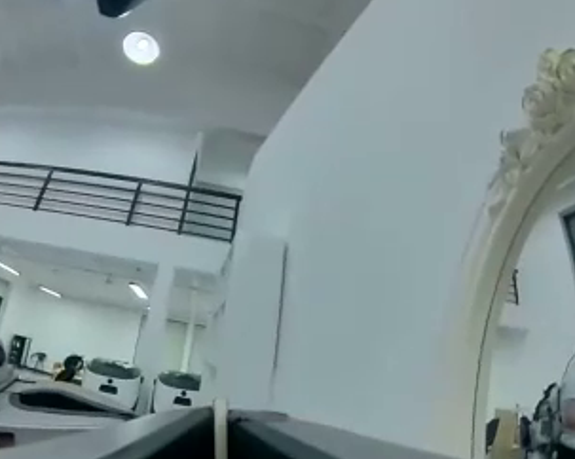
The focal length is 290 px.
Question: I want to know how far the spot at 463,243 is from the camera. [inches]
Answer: 16.9

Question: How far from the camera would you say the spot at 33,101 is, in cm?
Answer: 387.6

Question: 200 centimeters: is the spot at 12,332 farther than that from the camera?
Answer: yes

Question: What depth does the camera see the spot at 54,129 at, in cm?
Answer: 393.4

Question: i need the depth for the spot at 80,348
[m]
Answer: 4.323

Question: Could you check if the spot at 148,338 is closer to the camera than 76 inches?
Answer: no

